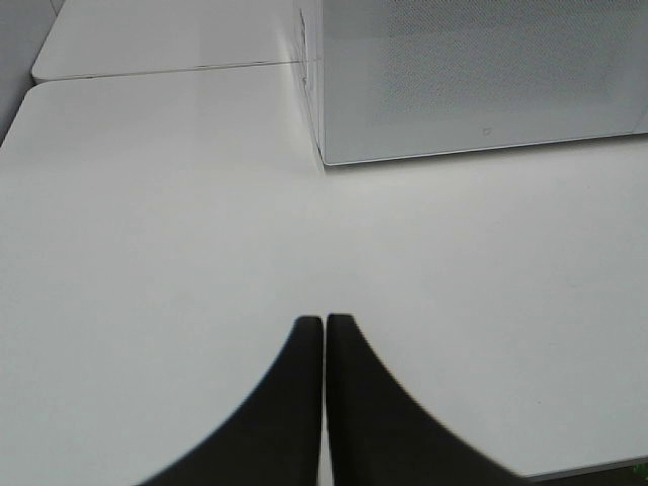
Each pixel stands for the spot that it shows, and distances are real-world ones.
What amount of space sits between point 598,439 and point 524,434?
0.157ft

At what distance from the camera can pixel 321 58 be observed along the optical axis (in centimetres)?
43.3

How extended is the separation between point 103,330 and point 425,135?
338mm

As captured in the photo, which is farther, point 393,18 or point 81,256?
point 81,256

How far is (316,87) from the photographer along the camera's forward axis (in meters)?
0.473

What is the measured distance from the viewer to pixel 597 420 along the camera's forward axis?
34.2cm

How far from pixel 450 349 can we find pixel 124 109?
1.550 feet

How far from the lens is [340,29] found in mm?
406

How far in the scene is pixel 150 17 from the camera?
0.783m

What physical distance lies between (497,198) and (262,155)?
248 mm

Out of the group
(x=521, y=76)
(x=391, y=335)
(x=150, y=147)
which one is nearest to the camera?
(x=391, y=335)

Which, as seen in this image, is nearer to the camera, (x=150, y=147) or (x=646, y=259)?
(x=646, y=259)

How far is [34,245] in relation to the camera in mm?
468

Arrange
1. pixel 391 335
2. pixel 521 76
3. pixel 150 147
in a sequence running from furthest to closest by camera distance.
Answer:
pixel 150 147 → pixel 521 76 → pixel 391 335

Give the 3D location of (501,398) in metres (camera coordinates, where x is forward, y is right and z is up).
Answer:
(0.355, 0.126, -0.125)

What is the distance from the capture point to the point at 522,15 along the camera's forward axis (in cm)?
41.3

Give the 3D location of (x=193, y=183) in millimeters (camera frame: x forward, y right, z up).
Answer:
(520, -133, 39)

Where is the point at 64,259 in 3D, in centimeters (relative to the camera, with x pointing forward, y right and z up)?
(45.6, -23.3, -3.5)

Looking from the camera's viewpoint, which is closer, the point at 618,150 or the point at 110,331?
the point at 110,331

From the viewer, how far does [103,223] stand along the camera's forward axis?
0.485 meters

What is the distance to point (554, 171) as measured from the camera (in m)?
0.507

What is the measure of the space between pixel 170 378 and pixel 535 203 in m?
0.358

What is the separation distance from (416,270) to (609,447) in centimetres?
18.1
